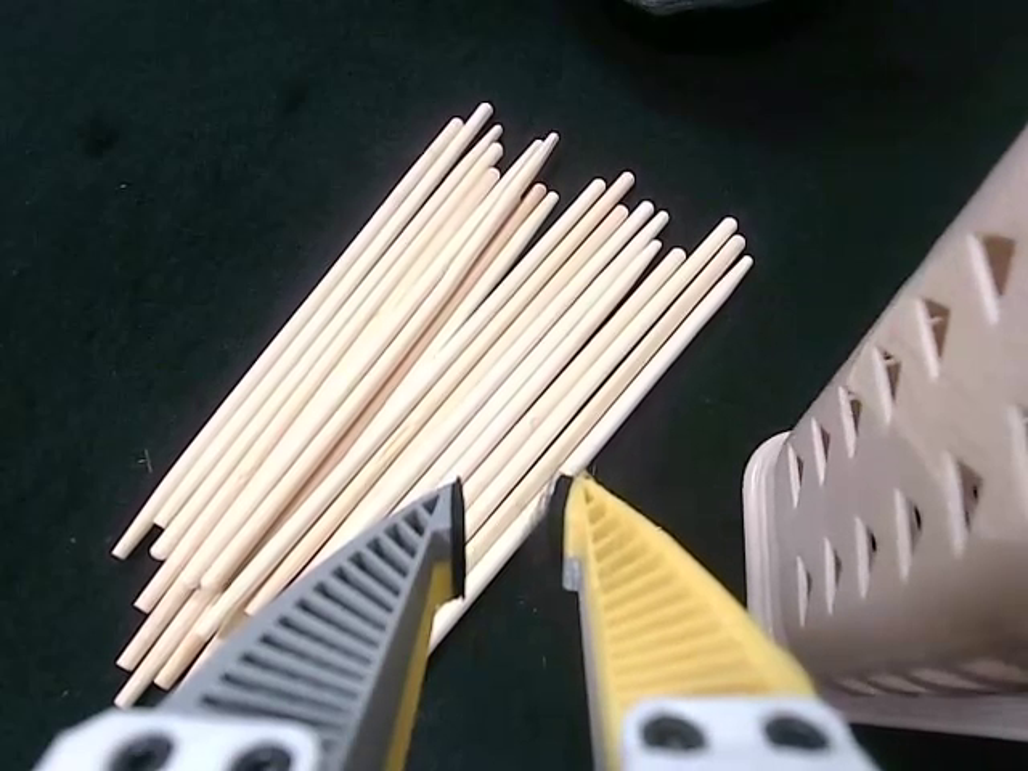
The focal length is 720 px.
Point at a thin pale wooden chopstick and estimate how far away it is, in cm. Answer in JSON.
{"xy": [145, 521], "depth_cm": 20.5}
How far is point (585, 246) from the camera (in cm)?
25.5
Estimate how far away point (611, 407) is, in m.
0.222
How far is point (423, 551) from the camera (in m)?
0.115
